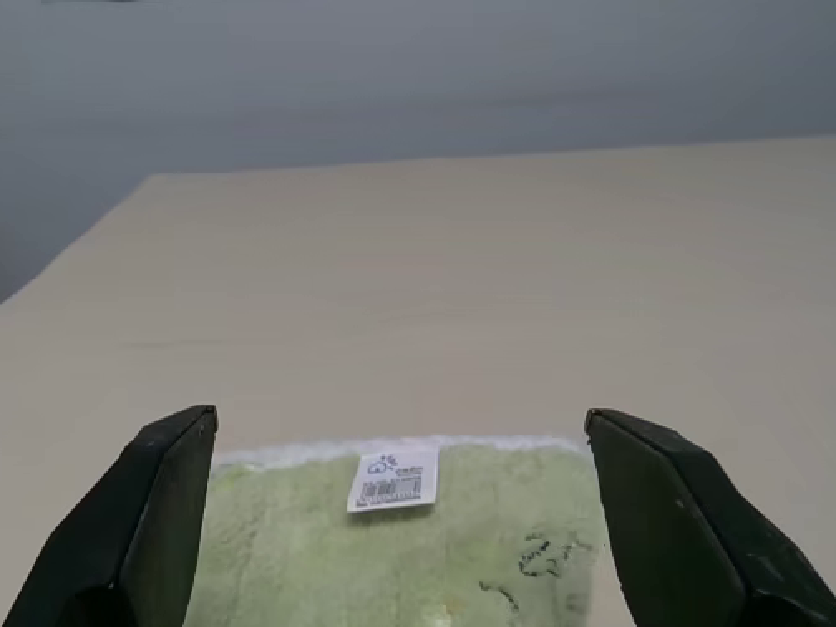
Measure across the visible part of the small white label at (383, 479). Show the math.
Real size: about 2.5 cm
Edges: (352, 483), (436, 474)
Size in the image = sqrt((436 - 352)^2 + (483 - 474)^2) = 84 px
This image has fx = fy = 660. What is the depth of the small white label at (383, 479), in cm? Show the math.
Depth = focal length * real size / size in the image = 660 * 2.5 / 84 = 19.6 cm
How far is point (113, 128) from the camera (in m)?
1.030
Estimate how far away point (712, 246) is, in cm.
52.1
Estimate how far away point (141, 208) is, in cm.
77.4
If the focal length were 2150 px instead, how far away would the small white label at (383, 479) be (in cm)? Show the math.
Depth = focal length * real size / size in the image = 2150 * 2.5 / 84 = 64.0 cm
